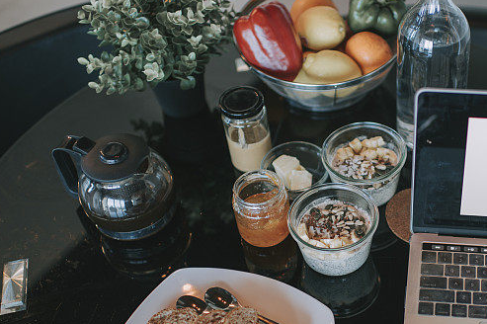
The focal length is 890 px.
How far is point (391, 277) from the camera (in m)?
1.019
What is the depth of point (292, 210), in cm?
100.2
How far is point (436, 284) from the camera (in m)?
0.971
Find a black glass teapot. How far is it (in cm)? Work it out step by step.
Position in the image: (118, 184)
Edges: (61, 143), (168, 220)
Apparent size = sqrt((168 - 61)**2 + (220 - 143)**2) = 132 px
True size ~ 14.9 cm
Depth = focal length * true size / apparent size = 890 * 14.9 / 132 = 100.5 cm
